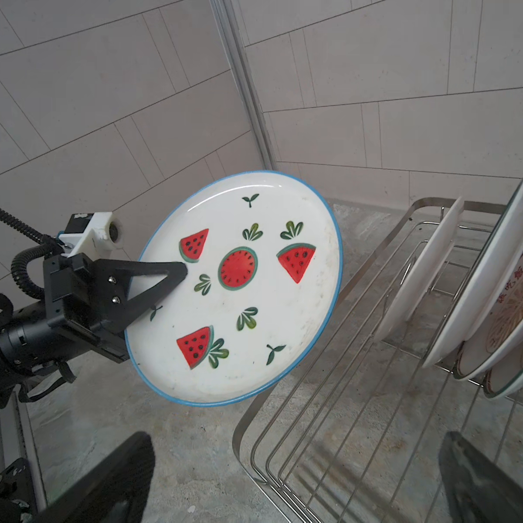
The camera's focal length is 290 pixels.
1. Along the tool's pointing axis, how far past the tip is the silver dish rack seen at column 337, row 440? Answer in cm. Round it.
~16 cm
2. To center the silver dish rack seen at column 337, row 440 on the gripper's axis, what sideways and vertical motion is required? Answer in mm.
right by 59 mm, then down by 216 mm
